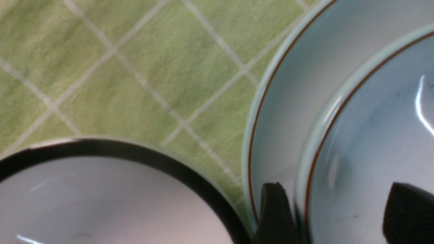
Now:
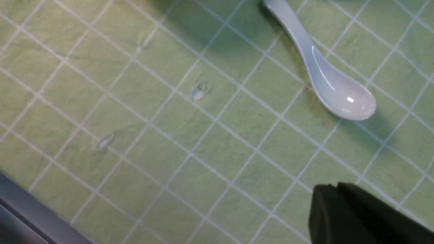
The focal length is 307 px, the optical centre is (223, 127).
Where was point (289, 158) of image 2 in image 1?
out of view
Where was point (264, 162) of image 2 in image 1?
out of view
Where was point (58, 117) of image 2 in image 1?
out of view
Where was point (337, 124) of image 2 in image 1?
out of view
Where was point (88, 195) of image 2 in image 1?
out of view
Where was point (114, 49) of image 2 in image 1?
out of view
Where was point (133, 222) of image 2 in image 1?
out of view
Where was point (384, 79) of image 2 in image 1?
out of view
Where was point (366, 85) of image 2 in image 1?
out of view
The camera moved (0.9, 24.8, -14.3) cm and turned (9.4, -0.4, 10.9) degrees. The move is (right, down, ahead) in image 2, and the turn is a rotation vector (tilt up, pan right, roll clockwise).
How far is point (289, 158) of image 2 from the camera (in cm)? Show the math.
In image 1: out of view, so can't triangulate
Depth by eye ≈ 29.2 cm
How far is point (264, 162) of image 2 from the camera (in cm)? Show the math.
In image 1: out of view, so can't triangulate
Depth by eye ≈ 29.1 cm
